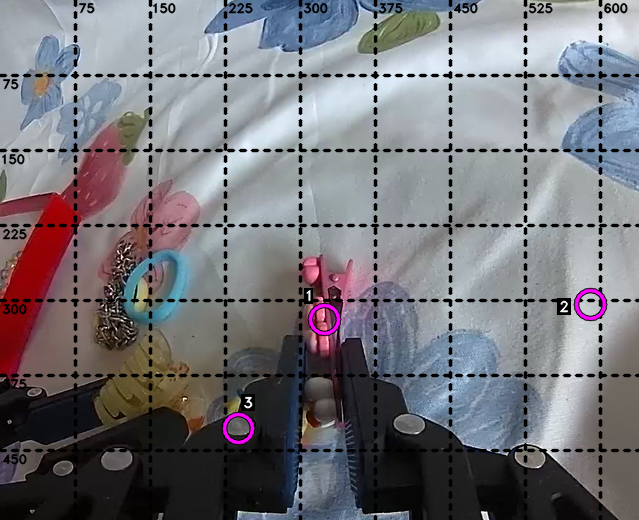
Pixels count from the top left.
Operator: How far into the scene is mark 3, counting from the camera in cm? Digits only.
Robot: 7.8
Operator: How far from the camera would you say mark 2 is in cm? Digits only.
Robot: 9.9
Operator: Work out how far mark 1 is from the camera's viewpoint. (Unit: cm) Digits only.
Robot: 12.7
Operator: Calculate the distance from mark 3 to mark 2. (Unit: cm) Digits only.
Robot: 10.3
